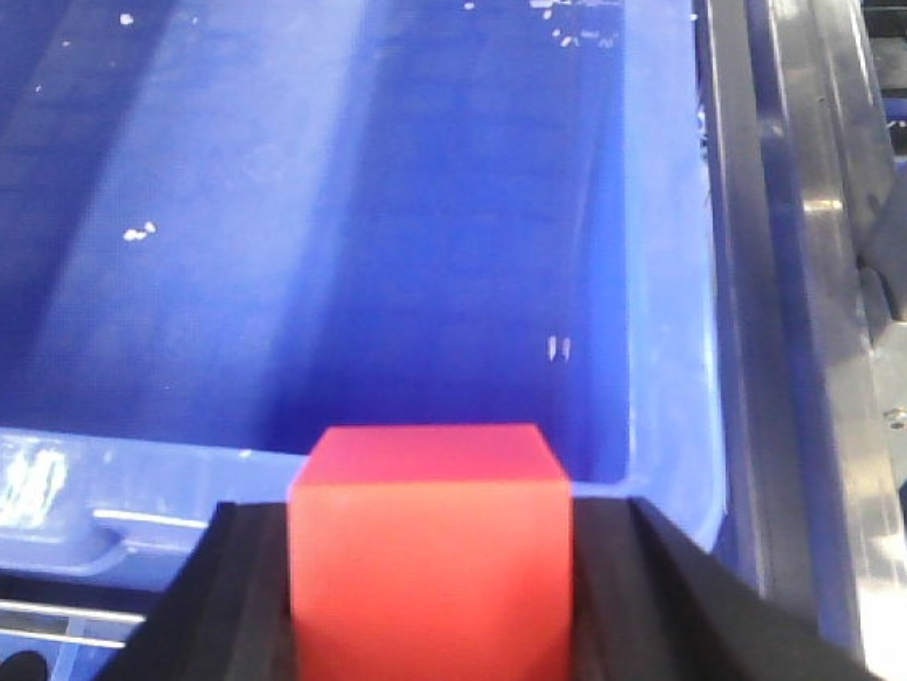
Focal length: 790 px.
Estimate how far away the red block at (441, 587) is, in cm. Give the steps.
True span ~ 3.3 cm
Endpoints: (289, 587), (572, 587)
Span in pixels = 572 - 289 = 283 px
Depth = focal length * true span / span in pixels = 790 * 3.3 / 283 = 9.2 cm
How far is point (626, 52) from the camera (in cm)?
20.7
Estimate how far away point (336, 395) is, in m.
0.35
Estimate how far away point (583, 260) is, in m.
0.38
